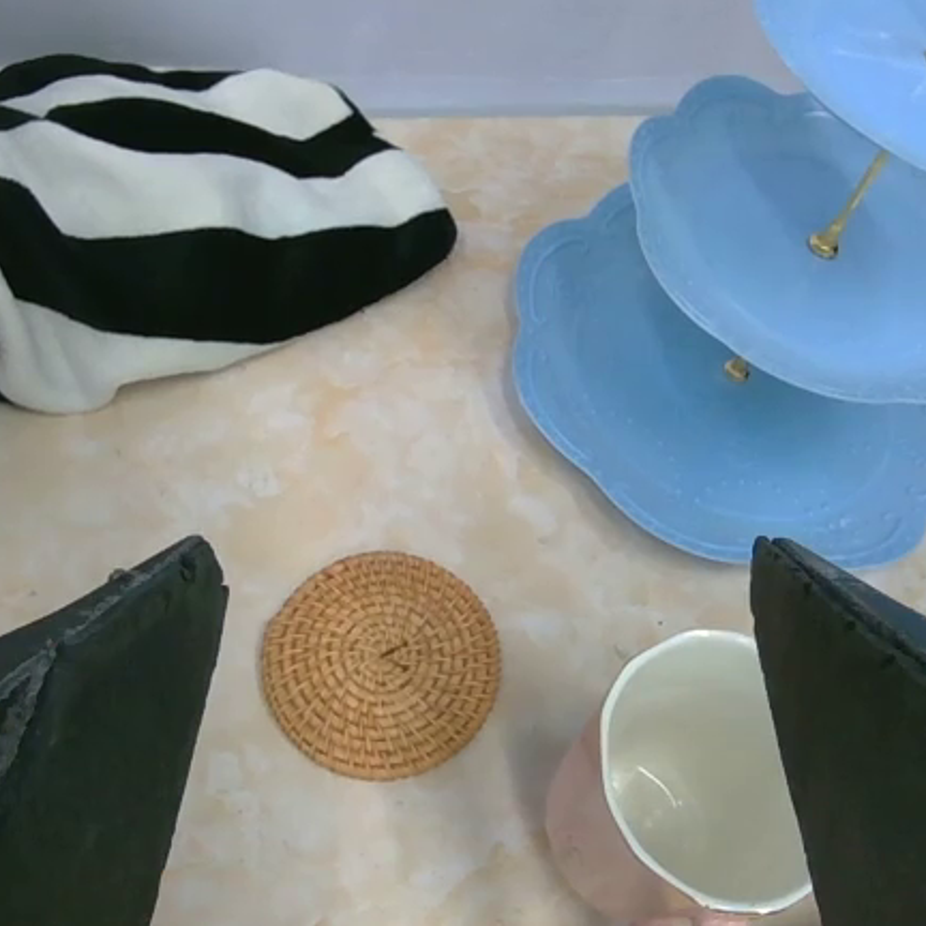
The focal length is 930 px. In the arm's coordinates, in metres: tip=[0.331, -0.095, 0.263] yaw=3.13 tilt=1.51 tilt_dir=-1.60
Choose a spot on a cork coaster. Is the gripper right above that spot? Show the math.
Cork coaster: at (384, 644)
Spot straight below the gripper: (386, 880)
Offset right in the picture ≈ -0.006 m
Offset up in the picture ≈ 0.091 m
Picture right, in the arm's axes = (cos(yaw), sin(yaw)) = (cos(3.13), sin(3.13)) = (-1.000, 0.012)
Picture up, in the arm's axes = (-sin(yaw), cos(yaw)) = (-0.012, -1.000)
Move = offset right × picture right + offset up × picture up = -0.006 × (-1.000, 0.012) + 0.091 × (-0.012, -1.000) = (0.005, -0.091) m
Target = tip + move = (0.331, -0.095) + (0.005, -0.091) = (0.336, -0.186) m
Length of the move = √(0.005² + (-0.091)²) = 0.091 m
Lined up (within 0.02 m)? 0.091 ≥ 0.02, so no
